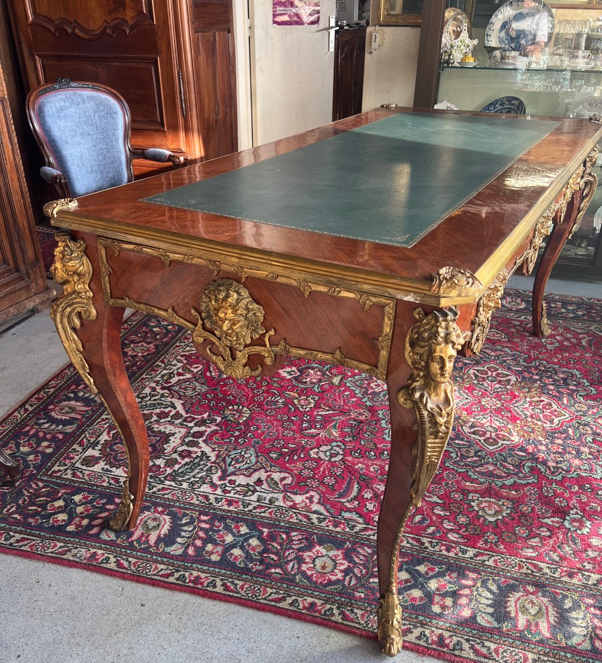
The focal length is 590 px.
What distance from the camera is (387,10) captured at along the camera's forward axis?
11.9ft

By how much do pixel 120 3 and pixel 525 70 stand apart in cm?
229

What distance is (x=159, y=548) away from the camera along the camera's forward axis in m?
1.59

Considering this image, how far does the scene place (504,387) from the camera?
2311mm

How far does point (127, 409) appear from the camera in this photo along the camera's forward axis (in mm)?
1519

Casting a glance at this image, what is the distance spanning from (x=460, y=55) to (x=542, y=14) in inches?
16.9

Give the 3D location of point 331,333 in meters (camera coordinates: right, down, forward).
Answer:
(0.06, 0.00, 1.12)

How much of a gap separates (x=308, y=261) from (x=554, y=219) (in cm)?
146

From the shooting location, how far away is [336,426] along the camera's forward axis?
2072 mm

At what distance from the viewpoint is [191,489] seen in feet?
5.89

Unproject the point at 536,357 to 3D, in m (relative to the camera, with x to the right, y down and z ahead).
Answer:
(1.01, 0.11, 2.53)

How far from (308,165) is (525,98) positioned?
2.10 m

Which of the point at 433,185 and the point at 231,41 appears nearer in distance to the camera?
the point at 433,185

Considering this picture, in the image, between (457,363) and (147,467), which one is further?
(457,363)

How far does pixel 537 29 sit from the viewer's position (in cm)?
303

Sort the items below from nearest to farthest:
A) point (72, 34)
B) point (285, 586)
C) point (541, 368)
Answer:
point (285, 586)
point (541, 368)
point (72, 34)

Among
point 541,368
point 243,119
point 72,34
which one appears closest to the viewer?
point 541,368

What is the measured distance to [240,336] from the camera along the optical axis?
3.97 feet

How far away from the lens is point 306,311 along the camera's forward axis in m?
1.12

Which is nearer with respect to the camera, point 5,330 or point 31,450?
point 31,450

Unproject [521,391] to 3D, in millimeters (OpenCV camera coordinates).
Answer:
(856, 235, 2279)

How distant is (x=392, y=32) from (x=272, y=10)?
1.19 m

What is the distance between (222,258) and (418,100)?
256 centimetres
